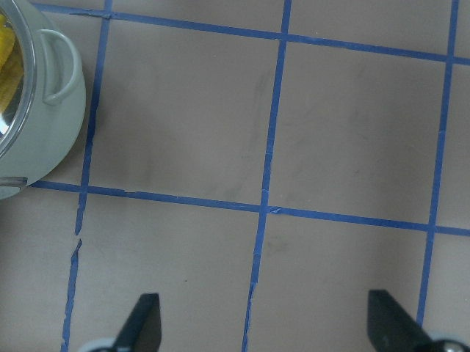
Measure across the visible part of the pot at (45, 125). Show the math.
Actual size ~ 18.3 cm
Edge pixels: (42, 14), (42, 177)
Apparent size = 177 - 14 = 163 px
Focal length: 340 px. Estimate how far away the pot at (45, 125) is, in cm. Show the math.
Depth = focal length * actual size / apparent size = 340 * 18.3 / 163 = 38.2 cm
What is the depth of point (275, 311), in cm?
46.9
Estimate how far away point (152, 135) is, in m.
0.462
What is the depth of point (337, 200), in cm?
47.0
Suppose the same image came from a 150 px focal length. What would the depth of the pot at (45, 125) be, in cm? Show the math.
Depth = focal length * actual size / apparent size = 150 * 18.3 / 163 = 16.8 cm
